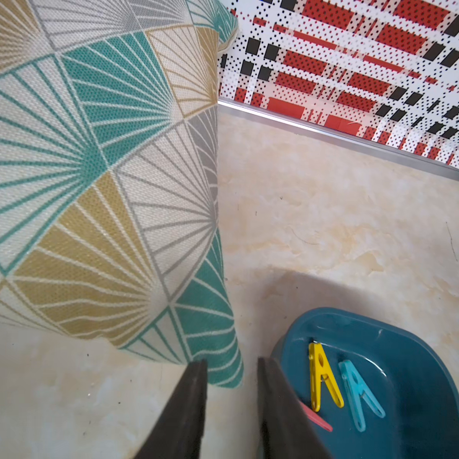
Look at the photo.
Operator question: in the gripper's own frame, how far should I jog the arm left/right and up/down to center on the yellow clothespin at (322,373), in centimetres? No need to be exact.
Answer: 10 cm right, 16 cm down.
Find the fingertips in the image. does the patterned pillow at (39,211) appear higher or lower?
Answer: Higher.
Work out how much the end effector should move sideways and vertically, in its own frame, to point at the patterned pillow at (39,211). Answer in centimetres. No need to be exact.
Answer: 9 cm left, 4 cm up.
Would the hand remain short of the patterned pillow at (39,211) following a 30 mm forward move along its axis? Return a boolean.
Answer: True
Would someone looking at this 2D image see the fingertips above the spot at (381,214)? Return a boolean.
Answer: False.
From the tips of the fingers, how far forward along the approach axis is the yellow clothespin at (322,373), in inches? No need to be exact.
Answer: 4 in.
